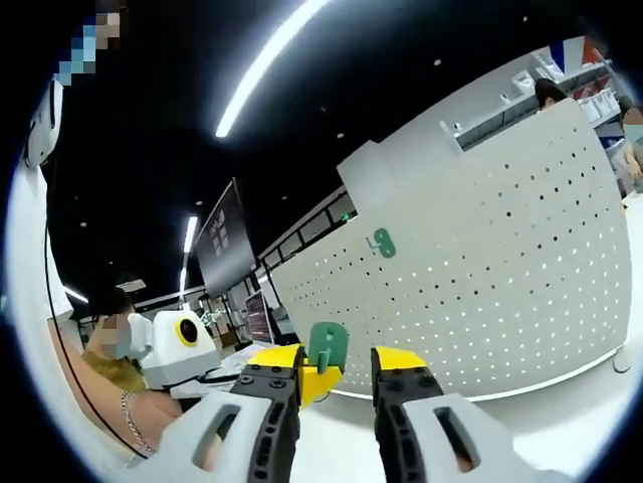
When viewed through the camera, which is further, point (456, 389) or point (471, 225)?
point (456, 389)

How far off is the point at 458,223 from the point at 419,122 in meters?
2.871

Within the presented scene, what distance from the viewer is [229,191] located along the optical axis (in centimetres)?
73.0

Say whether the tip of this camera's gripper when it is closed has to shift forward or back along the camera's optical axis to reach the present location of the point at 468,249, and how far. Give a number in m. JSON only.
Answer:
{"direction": "forward", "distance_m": 0.103}

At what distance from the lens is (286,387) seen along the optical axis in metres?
0.065

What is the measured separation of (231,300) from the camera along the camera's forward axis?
3816 millimetres

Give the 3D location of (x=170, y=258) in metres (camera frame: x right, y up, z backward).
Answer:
(-3.401, -0.221, -3.468)

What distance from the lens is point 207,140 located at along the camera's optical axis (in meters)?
1.773

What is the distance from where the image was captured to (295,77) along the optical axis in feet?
5.024

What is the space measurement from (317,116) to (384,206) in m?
2.360

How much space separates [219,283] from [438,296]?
91.2cm

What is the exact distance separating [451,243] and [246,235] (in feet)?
2.051

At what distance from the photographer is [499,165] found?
18.2 centimetres

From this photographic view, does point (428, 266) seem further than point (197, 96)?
No

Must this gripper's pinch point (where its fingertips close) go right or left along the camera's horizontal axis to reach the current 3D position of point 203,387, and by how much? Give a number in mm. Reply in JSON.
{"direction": "left", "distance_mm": 110}

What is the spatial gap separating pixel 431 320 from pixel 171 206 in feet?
10.805

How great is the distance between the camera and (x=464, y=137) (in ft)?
5.484

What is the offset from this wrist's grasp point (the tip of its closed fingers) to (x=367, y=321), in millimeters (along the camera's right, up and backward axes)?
(49, -77, -233)

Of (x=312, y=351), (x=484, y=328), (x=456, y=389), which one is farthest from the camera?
(x=456, y=389)

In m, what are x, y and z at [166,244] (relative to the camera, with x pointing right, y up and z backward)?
(-3.086, 0.064, -3.029)

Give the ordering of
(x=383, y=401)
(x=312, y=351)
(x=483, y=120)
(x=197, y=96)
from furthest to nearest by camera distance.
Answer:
(x=483, y=120) → (x=197, y=96) → (x=312, y=351) → (x=383, y=401)

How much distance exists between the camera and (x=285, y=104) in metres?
1.814

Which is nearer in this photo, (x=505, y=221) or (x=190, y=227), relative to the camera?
(x=505, y=221)

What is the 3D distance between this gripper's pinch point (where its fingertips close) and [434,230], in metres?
0.195

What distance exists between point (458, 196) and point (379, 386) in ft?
0.789

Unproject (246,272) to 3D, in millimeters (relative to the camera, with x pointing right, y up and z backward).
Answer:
(-308, -88, -706)

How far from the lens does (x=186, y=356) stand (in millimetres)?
128
